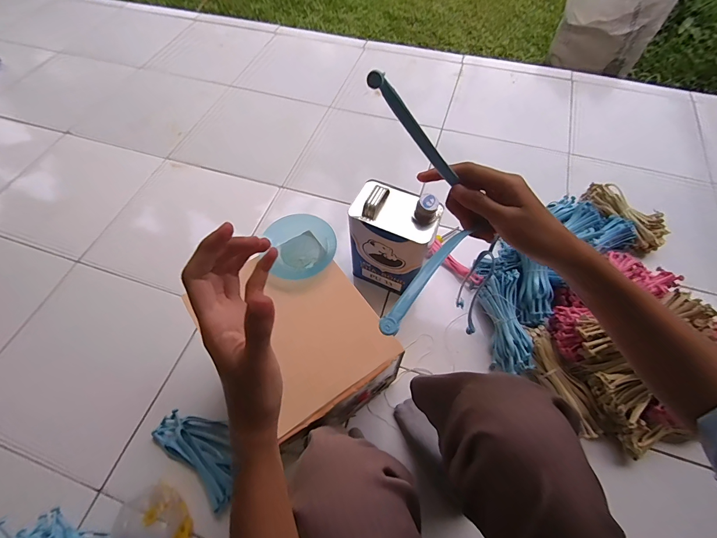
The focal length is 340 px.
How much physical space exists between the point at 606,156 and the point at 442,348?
1135 mm

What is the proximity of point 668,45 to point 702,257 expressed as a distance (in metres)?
1.107

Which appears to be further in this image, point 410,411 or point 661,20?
point 661,20

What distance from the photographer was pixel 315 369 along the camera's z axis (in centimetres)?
51.4

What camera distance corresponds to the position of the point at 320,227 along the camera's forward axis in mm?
599

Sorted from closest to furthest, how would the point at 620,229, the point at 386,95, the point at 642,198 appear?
the point at 386,95 < the point at 620,229 < the point at 642,198

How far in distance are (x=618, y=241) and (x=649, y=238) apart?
7.3 cm

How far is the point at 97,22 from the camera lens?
4.511 feet

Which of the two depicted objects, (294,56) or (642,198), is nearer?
(642,198)

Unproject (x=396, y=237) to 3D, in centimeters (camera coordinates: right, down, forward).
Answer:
(6.9, -5.8, 62.7)

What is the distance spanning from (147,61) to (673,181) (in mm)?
1813

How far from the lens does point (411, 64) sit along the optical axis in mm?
1210

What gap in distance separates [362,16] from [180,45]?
3.316ft

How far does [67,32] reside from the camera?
135.9 centimetres

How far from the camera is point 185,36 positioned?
4.334 ft

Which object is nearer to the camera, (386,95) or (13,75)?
(386,95)

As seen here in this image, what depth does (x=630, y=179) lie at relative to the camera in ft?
3.317

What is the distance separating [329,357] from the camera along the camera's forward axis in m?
0.522

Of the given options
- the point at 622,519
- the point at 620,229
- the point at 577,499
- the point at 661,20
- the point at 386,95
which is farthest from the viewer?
the point at 661,20

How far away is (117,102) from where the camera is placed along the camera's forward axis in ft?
4.070

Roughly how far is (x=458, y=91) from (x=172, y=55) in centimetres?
110.8

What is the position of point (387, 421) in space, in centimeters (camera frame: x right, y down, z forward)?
(5.7, 30.4, 67.7)

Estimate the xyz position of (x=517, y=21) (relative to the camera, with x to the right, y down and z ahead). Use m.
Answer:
(0.853, -1.329, 1.830)
